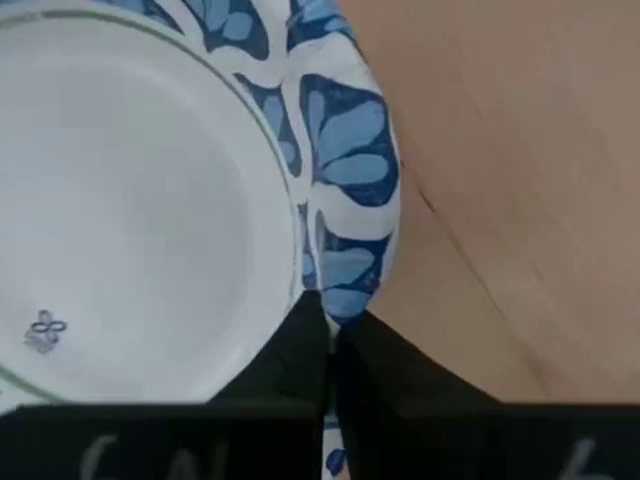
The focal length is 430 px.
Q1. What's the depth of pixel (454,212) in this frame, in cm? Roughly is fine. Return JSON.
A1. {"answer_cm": 13}

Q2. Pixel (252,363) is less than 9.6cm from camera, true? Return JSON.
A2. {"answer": true}

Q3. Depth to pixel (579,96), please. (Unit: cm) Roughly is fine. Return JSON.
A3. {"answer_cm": 12}

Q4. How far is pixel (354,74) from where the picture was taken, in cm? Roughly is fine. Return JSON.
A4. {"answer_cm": 9}

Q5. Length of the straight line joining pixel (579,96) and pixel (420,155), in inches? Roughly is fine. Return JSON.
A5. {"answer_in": 2}

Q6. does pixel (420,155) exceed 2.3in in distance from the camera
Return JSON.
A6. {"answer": true}

